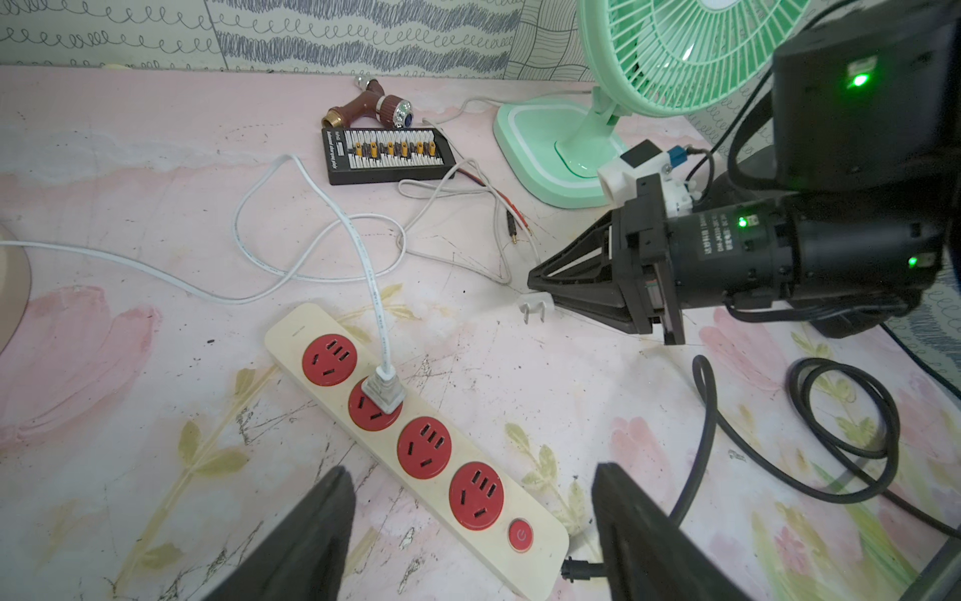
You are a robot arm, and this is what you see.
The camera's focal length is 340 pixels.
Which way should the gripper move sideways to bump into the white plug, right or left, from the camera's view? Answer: Left
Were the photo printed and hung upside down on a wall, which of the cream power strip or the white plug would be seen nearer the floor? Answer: The white plug
